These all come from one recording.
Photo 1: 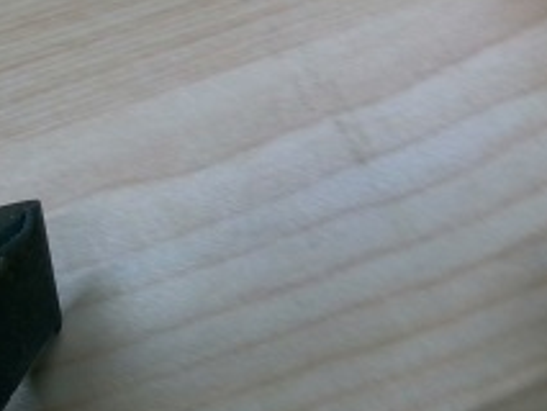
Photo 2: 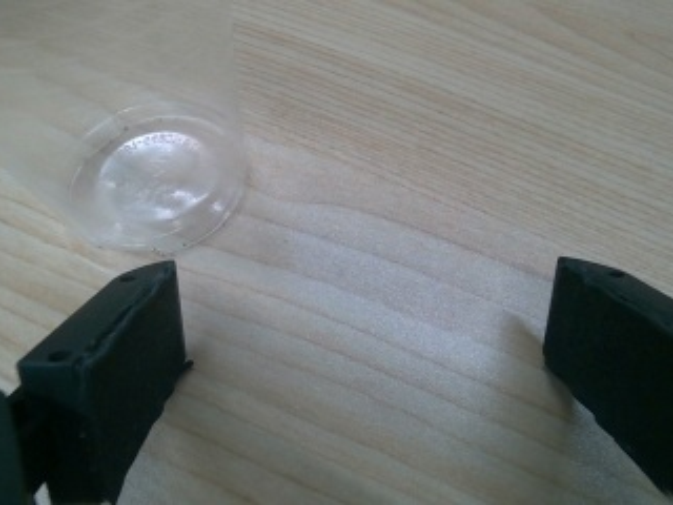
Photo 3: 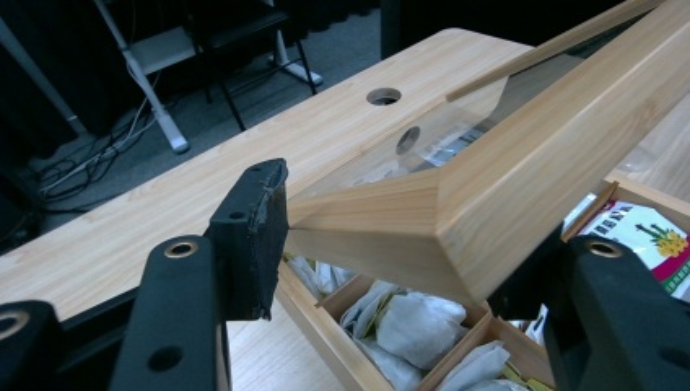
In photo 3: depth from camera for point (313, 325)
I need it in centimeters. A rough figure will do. 20 centimeters.
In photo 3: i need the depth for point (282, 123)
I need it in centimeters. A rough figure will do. 49 centimeters.
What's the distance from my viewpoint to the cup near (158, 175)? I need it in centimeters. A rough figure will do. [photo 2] 12 centimeters.
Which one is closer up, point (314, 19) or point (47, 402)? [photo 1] Point (47, 402).
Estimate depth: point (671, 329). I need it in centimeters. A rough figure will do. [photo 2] 6 centimeters.
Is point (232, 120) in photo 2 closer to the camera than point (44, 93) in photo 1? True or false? False.
